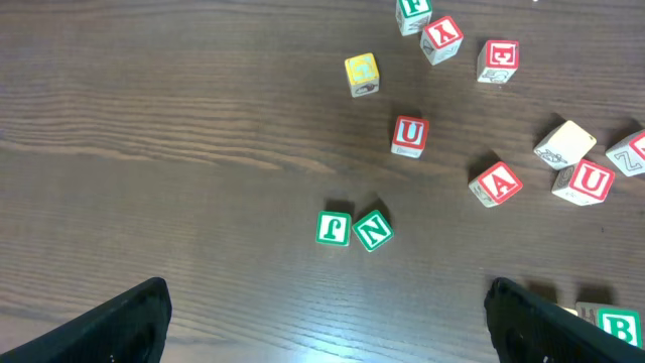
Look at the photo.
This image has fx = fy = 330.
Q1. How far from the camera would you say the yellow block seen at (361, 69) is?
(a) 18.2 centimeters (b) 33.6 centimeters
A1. b

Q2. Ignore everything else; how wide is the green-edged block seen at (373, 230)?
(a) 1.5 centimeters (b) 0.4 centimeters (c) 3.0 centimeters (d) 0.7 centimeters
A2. c

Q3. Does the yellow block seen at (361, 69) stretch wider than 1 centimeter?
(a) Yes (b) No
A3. a

